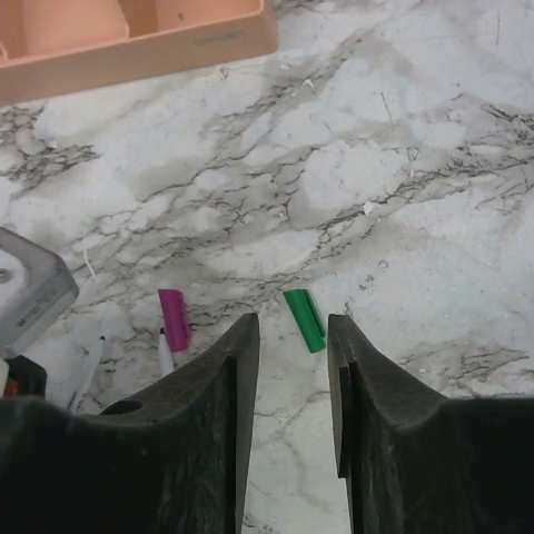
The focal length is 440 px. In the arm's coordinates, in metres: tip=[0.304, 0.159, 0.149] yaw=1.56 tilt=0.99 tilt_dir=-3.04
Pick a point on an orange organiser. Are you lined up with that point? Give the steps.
Orange organiser: at (20, 49)
Going straight down, the gripper lands at: (335, 317)
Offset right in the image: about -0.193 m
Offset up in the image: about 0.170 m
Image right, in the arm's axes = (cos(yaw), sin(yaw)) = (cos(1.56), sin(1.56)) = (0.011, 1.000)
Image up, in the arm's axes = (-sin(yaw), cos(yaw)) = (-1.000, 0.011)
Move = offset right * image right + offset up * image up = -0.193 * (0.011, 1.000) + 0.170 * (-1.000, 0.011) = (-0.172, -0.191) m
Target = tip + move = (0.304, 0.159) + (-0.172, -0.191) = (0.132, -0.032) m
Length of the move = sqrt((-0.172)^2 + (-0.191)^2) = 0.257 m
Lined up (within 0.02 m)? 0.257 >= 0.02, so no
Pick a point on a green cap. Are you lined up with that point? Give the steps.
Green cap: at (300, 300)
Going straight down, the gripper lands at: (335, 317)
Offset right in the image: about -0.020 m
Offset up in the image: about 0.011 m
Image right, in the arm's axes = (cos(yaw), sin(yaw)) = (cos(1.56), sin(1.56)) = (0.011, 1.000)
Image up, in the arm's axes = (-sin(yaw), cos(yaw)) = (-1.000, 0.011)
Move = offset right * image right + offset up * image up = -0.020 * (0.011, 1.000) + 0.011 * (-1.000, 0.011) = (-0.011, -0.020) m
Target = tip + move = (0.304, 0.159) + (-0.011, -0.020) = (0.293, 0.139) m
Length of the move = sqrt((-0.011)^2 + (-0.020)^2) = 0.023 m
Lined up (within 0.02 m)? 0.023 >= 0.02, so no
